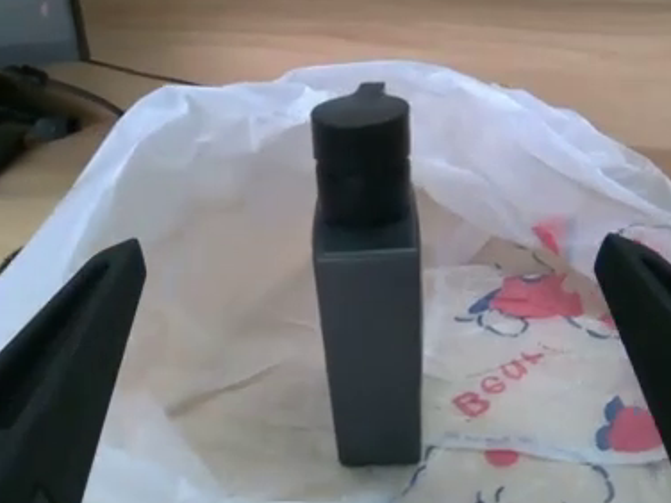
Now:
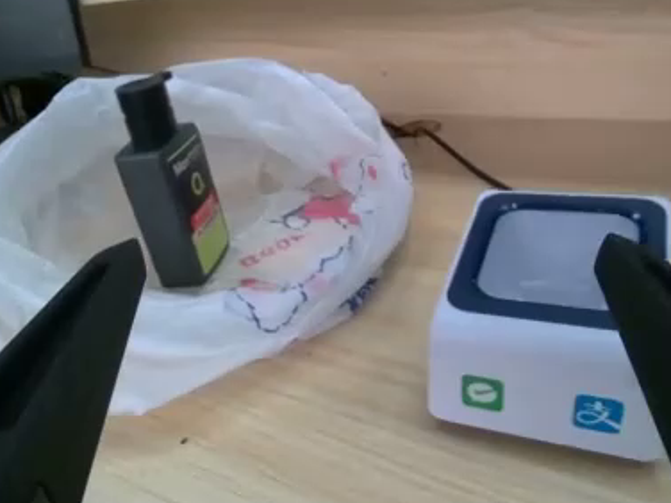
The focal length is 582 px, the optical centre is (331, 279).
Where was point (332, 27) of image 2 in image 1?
[452, 22]
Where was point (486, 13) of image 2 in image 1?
out of view
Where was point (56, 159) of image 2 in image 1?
[133, 234]
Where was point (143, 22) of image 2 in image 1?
[154, 1]
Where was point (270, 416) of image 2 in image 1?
out of view
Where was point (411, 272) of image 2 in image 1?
out of view
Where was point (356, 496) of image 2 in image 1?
out of view
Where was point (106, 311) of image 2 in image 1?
on the gripper
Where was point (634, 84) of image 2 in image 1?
out of view
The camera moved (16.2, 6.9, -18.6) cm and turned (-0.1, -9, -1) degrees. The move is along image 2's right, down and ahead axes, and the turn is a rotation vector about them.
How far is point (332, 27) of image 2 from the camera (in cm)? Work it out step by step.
Same point in image 1: (452, 22)
Lens distortion: small
Corrected for the turn = (452, 22) rotated by (0.1, 9, 1) degrees = (556, 12)
Disparity in x = 556 - 332 = 224 px
Pixels from centre = 556 - 331 = 225 px
Depth = (focal length * move right - pixels from centre * move ahead) / disparity = (582 * 16.2 - 225 * (-18.6)) / 224 = (9428.4 - (-4185)) / 224 = 13613.4 / 224 = 60.8 cm
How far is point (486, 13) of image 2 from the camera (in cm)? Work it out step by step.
Same point in image 1: out of view, so can't triangulate
Depth ~ 53.1 cm
